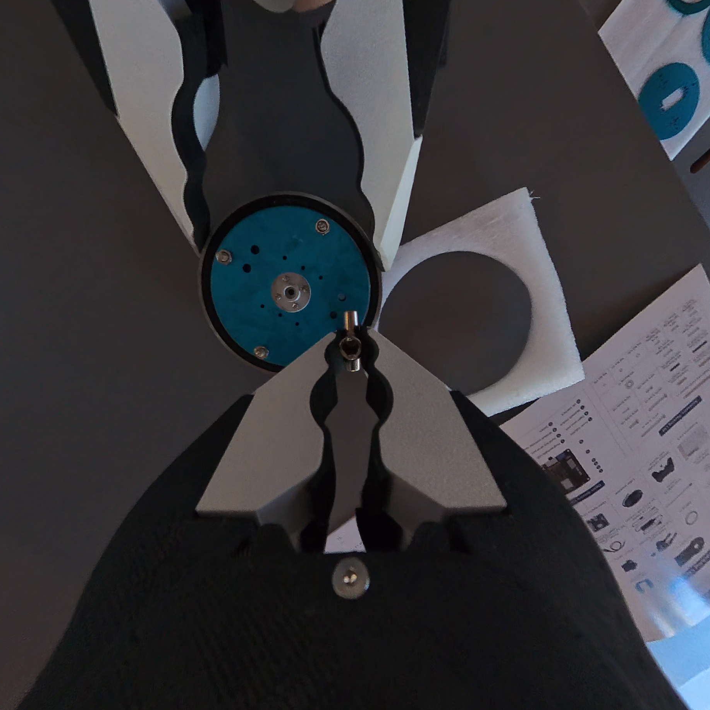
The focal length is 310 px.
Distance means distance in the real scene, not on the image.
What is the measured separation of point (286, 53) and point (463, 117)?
9.5cm

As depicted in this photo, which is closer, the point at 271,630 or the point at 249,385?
the point at 271,630

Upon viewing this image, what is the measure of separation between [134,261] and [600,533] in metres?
0.372

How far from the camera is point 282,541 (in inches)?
2.26

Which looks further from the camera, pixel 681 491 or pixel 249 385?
pixel 681 491

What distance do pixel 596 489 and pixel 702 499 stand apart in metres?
0.099

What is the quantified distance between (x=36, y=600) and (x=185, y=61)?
36.1 centimetres

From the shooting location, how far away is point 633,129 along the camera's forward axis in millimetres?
177

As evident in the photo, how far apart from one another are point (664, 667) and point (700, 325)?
37.6 centimetres

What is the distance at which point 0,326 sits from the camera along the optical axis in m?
0.180

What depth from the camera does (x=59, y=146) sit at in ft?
0.522

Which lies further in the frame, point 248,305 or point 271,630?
point 248,305

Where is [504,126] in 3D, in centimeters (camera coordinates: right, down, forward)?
(8.1, -12.3, 17.1)

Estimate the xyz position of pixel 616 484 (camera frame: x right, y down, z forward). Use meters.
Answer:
(0.193, 0.096, 0.227)

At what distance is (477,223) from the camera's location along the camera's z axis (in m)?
0.169

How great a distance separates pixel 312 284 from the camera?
0.161 m

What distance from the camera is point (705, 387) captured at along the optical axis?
223 mm

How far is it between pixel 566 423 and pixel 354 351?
0.171 meters

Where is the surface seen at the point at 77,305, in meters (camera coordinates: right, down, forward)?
(-0.159, -0.028, 0.180)

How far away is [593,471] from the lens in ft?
0.730

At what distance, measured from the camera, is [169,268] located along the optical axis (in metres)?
0.178

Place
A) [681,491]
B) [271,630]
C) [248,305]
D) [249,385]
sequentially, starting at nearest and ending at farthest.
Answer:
1. [271,630]
2. [248,305]
3. [249,385]
4. [681,491]

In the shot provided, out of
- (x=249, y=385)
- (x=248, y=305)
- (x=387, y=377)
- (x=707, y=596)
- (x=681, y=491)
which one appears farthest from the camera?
(x=707, y=596)
